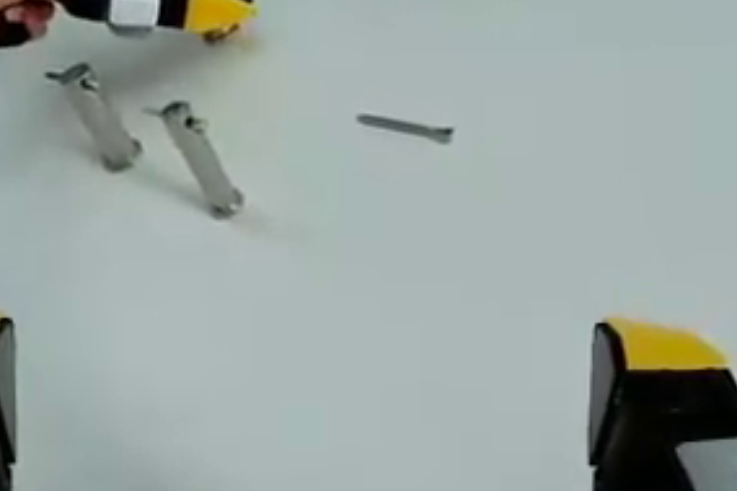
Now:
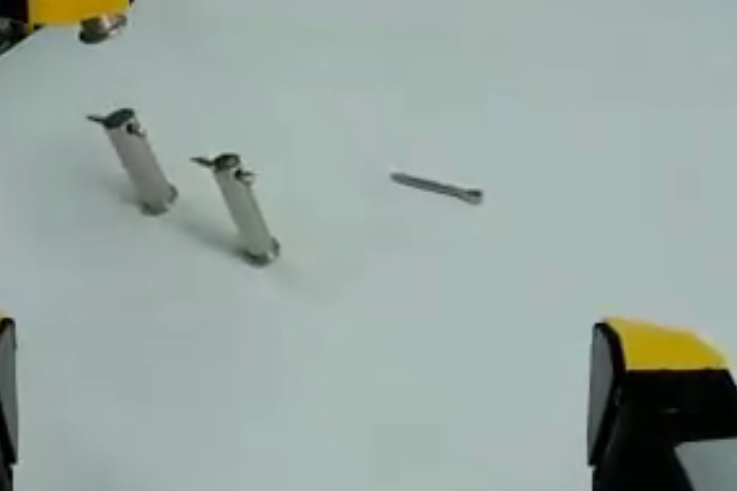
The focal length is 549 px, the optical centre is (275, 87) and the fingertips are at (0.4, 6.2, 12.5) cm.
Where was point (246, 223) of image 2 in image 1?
[206, 174]
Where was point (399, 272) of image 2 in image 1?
[368, 220]
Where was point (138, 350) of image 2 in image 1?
[104, 312]
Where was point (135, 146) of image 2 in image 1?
[92, 100]
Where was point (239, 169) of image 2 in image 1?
[190, 116]
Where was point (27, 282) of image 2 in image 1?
out of view
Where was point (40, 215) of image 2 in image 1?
[7, 181]
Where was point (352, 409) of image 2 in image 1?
[323, 369]
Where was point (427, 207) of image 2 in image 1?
[396, 148]
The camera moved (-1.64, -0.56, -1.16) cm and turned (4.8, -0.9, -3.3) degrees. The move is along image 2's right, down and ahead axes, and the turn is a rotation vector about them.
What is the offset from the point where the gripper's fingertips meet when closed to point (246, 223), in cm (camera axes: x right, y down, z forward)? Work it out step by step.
Same point in image 1: (206, 174)
Lens distortion: small
With the camera's turn undone = (206, 174) rotated by (-4.8, 0.9, 3.3) degrees = (207, 218)
Parallax in x = 207 - 246 = -39 px
Pixels from centre = 207 - 275 = -68 px
Depth = (focal length * move right - pixels from centre * move ahead) / parallax = (549 * (-1.64) - (-68) * (-1.16)) / (-39) = (-900.36 - 78.88) / (-39) = -979.24 / (-39) = 25.1 cm
Right of the camera: about -1.3 cm
Down from the camera: about 6.4 cm
Offset = (right, down, depth) - fingertips = (-1.3, 6.4, 25.1) - (0.4, 6.2, 12.5) = (-1.7, 0.2, 12.6) cm
Between the fingers? no
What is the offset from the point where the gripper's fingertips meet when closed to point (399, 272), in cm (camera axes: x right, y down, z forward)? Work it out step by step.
Same point in image 1: (368, 220)
Lens distortion: too large to triangulate
Estimated depth: about 23.9 cm
Right of the camera: about 5.7 cm
Down from the camera: about 8.6 cm
Offset = (right, down, depth) - fingertips = (5.7, 8.6, 23.9) - (0.4, 6.2, 12.5) = (5.3, 2.4, 11.4) cm
Between the fingers? no
